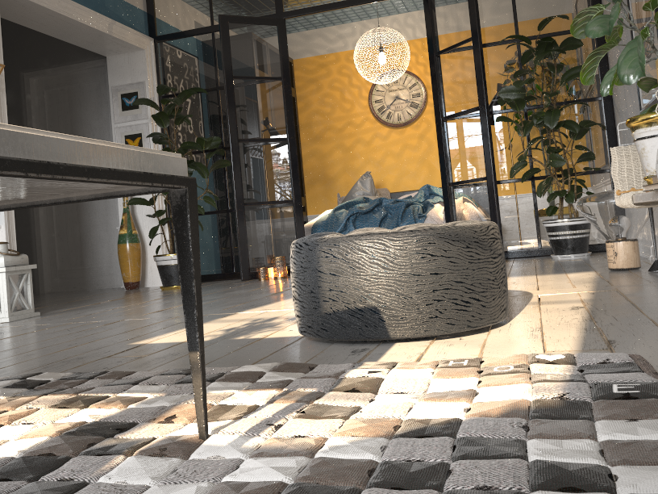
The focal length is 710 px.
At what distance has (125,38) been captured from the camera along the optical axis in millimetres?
6246

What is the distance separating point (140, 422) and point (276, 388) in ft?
0.99

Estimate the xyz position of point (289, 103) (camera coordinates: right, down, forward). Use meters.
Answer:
(-0.35, -1.29, 6.34)

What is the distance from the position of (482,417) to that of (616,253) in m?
2.99

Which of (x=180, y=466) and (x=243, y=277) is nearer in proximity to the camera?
(x=180, y=466)

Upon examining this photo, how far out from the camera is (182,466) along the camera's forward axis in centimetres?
111

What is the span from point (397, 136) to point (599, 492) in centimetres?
812

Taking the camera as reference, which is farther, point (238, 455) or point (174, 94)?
point (174, 94)

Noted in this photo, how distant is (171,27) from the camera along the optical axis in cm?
666

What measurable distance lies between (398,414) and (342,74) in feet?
26.5

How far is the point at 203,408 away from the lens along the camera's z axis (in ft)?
3.99

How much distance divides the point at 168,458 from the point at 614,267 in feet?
10.8

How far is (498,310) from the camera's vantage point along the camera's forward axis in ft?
7.47

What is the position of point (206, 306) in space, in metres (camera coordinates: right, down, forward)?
(-0.70, 0.33, 4.06)

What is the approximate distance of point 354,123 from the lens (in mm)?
8938

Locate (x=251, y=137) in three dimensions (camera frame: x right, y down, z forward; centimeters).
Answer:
(-68, -95, 616)

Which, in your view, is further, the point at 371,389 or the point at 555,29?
the point at 555,29

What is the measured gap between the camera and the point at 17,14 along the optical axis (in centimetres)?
529

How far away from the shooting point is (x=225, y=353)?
2292mm

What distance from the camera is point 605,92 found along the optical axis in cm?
262

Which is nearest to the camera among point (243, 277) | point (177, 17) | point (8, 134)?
point (8, 134)

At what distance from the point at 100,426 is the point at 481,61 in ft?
15.6

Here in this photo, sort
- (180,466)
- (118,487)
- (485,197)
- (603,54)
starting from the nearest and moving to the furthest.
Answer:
(118,487) → (180,466) → (603,54) → (485,197)
